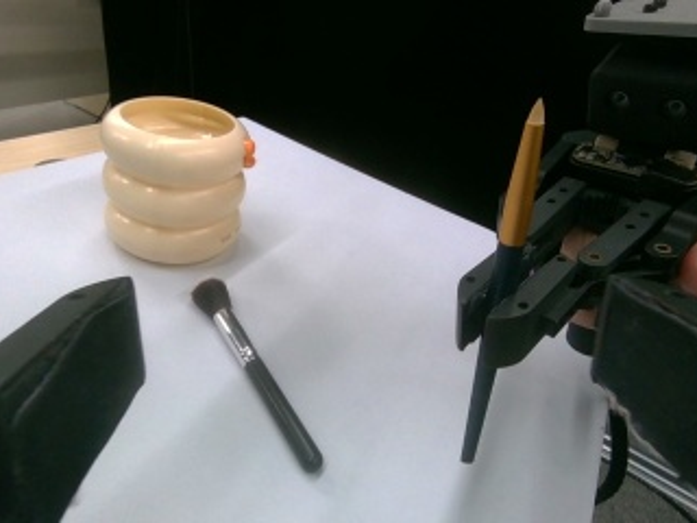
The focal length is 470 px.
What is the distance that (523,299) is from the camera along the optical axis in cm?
15.1

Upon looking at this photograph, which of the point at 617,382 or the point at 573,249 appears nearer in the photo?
the point at 617,382

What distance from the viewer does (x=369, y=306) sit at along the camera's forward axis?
36.8 centimetres

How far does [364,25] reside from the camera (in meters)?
1.020

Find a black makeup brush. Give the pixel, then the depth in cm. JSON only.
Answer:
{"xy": [255, 369], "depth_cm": 27.6}

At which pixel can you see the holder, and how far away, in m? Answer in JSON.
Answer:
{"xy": [175, 173], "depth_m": 0.298}

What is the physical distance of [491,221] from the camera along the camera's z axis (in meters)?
1.017

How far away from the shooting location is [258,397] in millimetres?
272

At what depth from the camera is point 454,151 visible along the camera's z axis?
3.293 ft

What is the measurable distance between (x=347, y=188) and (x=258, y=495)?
0.365m

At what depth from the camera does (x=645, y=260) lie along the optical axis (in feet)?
0.546

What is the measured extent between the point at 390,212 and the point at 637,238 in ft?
1.130

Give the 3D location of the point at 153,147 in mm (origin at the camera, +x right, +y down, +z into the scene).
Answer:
(-123, -72, 290)

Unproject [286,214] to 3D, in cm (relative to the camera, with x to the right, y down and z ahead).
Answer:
(-6.0, -4.5, 45.0)

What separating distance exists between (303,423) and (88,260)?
0.645 feet

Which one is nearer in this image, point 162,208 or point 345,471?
point 345,471

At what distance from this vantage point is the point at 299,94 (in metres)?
1.190

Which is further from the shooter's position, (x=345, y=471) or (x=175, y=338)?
(x=175, y=338)

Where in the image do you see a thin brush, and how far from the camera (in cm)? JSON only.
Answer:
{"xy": [521, 186], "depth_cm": 14.0}

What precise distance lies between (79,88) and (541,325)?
5.834ft
